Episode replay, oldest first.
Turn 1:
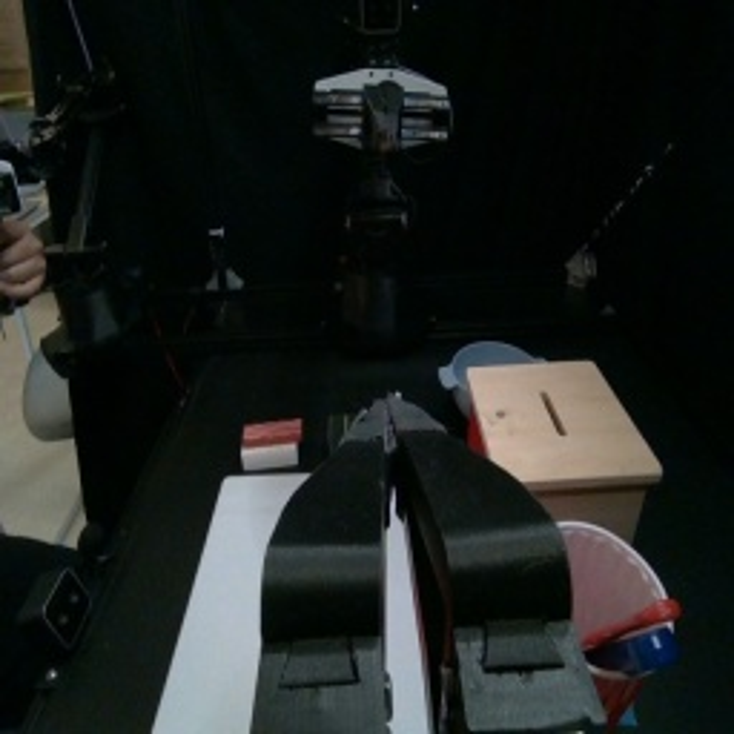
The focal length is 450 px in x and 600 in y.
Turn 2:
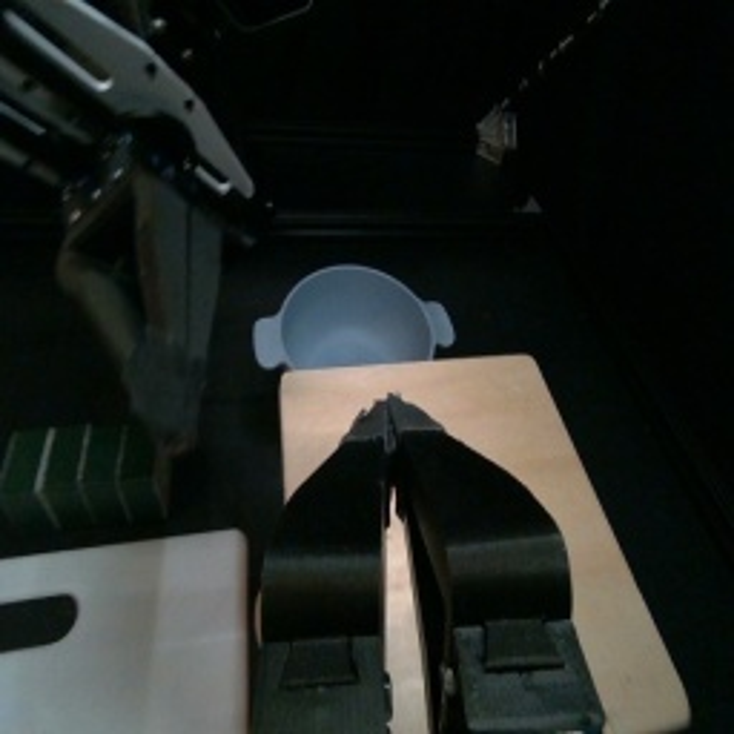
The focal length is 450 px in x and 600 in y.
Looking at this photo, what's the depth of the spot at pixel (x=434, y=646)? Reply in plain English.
The camera is 10.3 cm from the spot at pixel (x=434, y=646).
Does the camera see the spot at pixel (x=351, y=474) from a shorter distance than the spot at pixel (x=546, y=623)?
No.
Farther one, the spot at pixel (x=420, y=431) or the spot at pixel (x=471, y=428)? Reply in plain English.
Looks like the spot at pixel (x=471, y=428).
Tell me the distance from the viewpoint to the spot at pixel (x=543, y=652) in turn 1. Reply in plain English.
Around 7.0 cm.
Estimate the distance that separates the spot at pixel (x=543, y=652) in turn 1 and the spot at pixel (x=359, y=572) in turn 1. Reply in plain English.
Just about 3.0 cm.
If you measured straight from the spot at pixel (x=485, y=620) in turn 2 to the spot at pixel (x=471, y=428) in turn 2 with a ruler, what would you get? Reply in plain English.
Just about 17.1 cm.
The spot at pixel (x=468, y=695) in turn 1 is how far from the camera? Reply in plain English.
It's roughly 6.7 cm from the lens.
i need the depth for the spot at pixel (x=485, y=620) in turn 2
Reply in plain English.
Somewhere near 7.2 cm.
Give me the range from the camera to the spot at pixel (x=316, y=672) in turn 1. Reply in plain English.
I'd estimate 6.9 cm.
